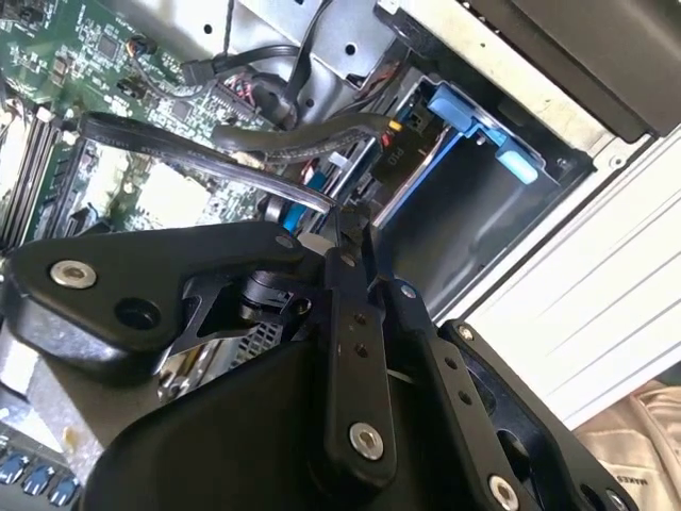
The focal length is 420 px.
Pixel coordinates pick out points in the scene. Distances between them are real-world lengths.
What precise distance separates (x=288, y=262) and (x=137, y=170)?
26.2cm

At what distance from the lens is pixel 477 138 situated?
18.8 centimetres

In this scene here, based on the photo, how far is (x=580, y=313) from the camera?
1.202 feet

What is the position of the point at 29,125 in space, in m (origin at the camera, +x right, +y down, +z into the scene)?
(-0.226, -0.094, 0.304)

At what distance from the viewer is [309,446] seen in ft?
0.215

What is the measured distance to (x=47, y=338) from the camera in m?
0.065

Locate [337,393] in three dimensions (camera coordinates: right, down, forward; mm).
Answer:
(0, 23, 70)

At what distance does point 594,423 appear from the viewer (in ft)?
1.993

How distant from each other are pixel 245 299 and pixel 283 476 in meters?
0.052

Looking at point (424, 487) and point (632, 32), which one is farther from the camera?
point (632, 32)

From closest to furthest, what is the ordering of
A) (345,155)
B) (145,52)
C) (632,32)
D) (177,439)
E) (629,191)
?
(177,439) < (632,32) < (345,155) < (145,52) < (629,191)

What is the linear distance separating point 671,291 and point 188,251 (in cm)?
40.5

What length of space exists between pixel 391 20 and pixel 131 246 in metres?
0.125

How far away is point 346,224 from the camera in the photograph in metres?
0.134

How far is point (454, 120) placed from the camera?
0.148 metres

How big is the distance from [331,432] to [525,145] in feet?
0.437

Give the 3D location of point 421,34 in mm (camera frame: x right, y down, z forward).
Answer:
(29, -78, 149)

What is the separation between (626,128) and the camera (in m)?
0.135

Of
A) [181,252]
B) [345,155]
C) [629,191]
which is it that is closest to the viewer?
[181,252]

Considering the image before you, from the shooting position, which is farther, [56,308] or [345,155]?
[345,155]

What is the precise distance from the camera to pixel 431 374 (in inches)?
3.32

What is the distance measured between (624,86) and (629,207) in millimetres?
232

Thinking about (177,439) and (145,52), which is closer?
(177,439)
